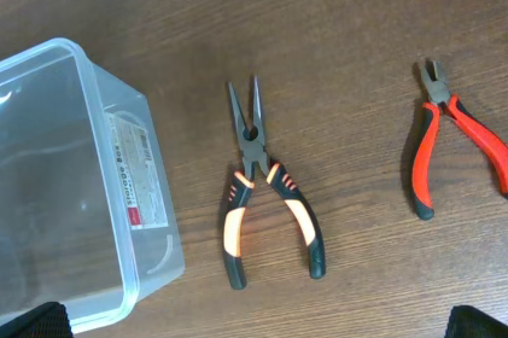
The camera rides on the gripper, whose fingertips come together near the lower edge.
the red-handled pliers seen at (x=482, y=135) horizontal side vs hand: Right.
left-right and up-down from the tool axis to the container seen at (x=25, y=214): Left: 22.4 centimetres, then down: 11.3 centimetres.
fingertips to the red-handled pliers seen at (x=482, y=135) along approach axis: 18.3 centimetres.
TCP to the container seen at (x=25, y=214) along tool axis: 25.4 centimetres.
